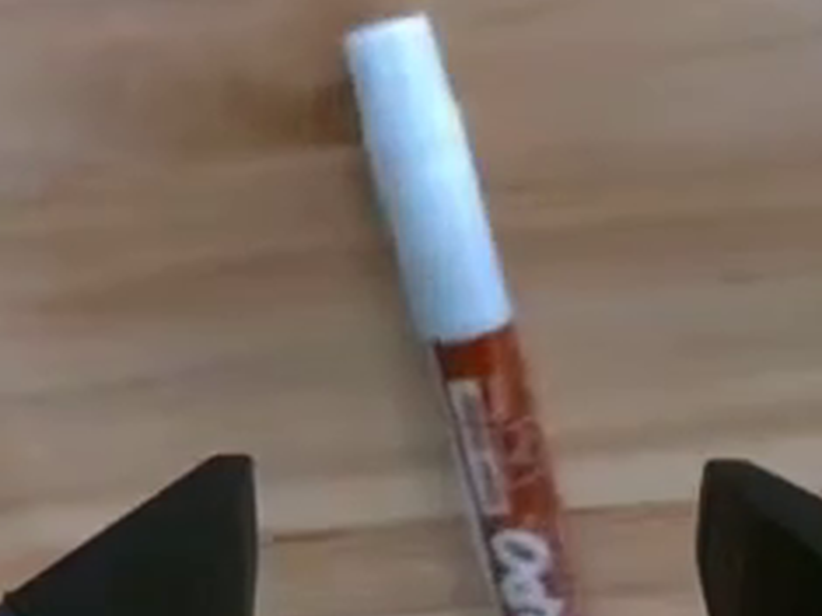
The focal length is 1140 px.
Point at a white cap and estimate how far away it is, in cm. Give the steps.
Position in the image: (431, 190)
Edge pixels: (386, 21), (465, 336)
Span in the image = √((465 − 386)² + (336 − 21)²) = 325 px
Actual span ≈ 3.3 cm
Distance from the camera = focal length × actual span / span in the image = 1140 × 3.3 / 325 = 11.6 cm
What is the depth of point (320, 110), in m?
0.119
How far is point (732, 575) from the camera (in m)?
0.098
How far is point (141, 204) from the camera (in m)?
0.124
